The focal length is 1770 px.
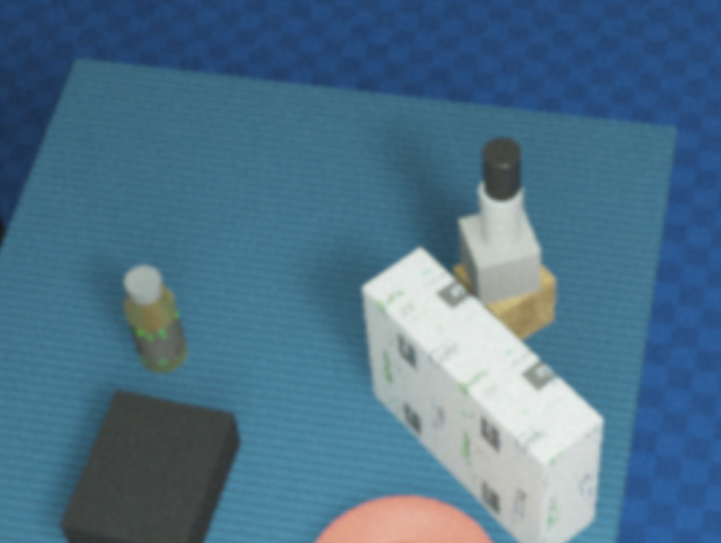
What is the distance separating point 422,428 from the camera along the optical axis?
148.4cm

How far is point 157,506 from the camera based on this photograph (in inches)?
56.31

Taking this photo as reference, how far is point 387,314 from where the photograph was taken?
1.40m

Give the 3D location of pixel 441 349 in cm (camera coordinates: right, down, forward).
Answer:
(6.3, 6.1, 137.0)

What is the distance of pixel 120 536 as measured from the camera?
4.647 ft

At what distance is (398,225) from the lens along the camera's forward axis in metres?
1.65

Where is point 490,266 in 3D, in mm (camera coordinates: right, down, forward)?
(108, -4, 1468)

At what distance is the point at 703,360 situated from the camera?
2437 mm

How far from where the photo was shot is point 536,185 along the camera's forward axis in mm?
1666

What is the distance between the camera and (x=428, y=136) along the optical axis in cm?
171.1

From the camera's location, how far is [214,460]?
57.19 inches
